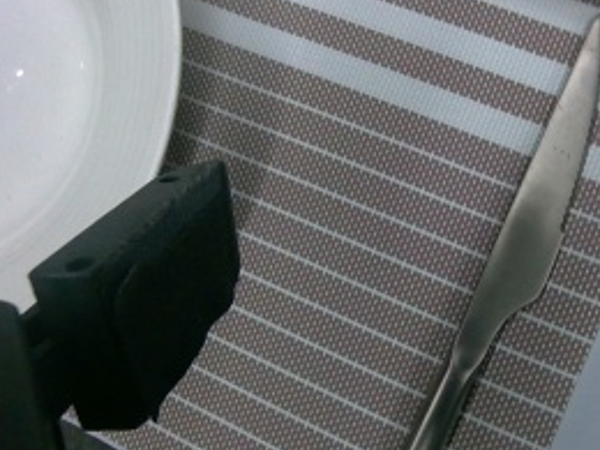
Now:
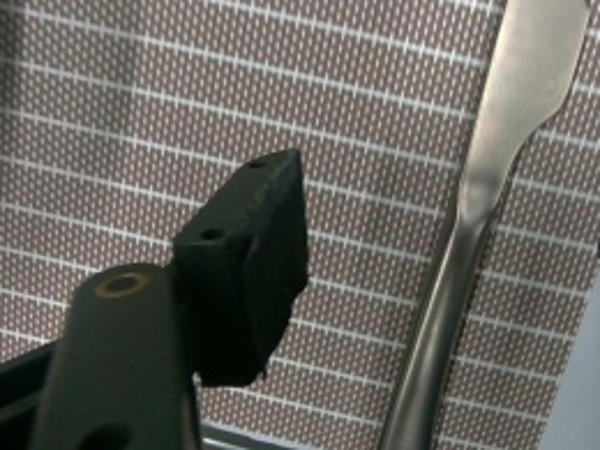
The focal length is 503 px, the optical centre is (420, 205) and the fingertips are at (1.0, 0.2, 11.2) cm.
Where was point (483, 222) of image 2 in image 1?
[469, 372]
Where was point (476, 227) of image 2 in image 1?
[463, 375]
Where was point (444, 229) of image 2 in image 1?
[439, 374]
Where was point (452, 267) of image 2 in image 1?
[440, 405]
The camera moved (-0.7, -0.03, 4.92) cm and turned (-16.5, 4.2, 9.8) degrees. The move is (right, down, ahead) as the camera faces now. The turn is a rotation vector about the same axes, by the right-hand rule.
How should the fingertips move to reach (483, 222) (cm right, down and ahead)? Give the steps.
Same point in image 1: (469, 372)
Lens distortion: small
With the camera's turn undone = (469, 372) rotated by (16.5, -4.2, -9.8) degrees = (445, 215)
Disparity in x = 445 − 483 = -38 px
Pixels from centre = 445 − 420 = 25 px
Depth = (focal length × move right − pixels from centre × move ahead) ÷ disparity = (503 × (-0.7) − 25 × 4.92) ÷ (-38) = (-352.1 − 123) ÷ (-38) = -475.1 ÷ (-38) = 12.5 cm
Right of the camera = (x − centre x) × depth ÷ focal length = (483 − 420) × 12.5 ÷ 503 = 1.6 cm
Down from the camera = (y − centre y) × depth ÷ focal length = (222 − 205) × 12.5 ÷ 503 = 0.4 cm
From the fingertips = (right, down, depth) − fingertips = (1.6, 0.4, 12.5) − (1.0, 0.2, 11.2) = (0.6, 0.2, 1.3) cm
Between the fingers? maybe
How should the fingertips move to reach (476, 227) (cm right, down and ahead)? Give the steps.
Same point in image 1: (463, 375)
Lens distortion: small
With the camera's turn undone = (463, 375) rotated by (16.5, -4.2, -9.8) degrees = (439, 218)
Disparity in x = 439 − 476 = -37 px
Pixels from centre = 439 − 420 = 19 px
Depth = (focal length × move right − pixels from centre × move ahead) ÷ disparity = (503 × (-0.7) − 19 × 4.92) ÷ (-37) = (-352.1 − 93.48) ÷ (-37) = -445.58 ÷ (-37) = 12.0 cm
Right of the camera = (x − centre x) × depth ÷ focal length = (476 − 420) × 12.0 ÷ 503 = 1.3 cm
Down from the camera = (y − centre y) × depth ÷ focal length = (227 − 205) × 12.0 ÷ 503 = 0.5 cm
From the fingertips = (right, down, depth) − fingertips = (1.3, 0.5, 12.0) − (1.0, 0.2, 11.2) = (0.3, 0.3, 0.8) cm
Between the fingers? maybe
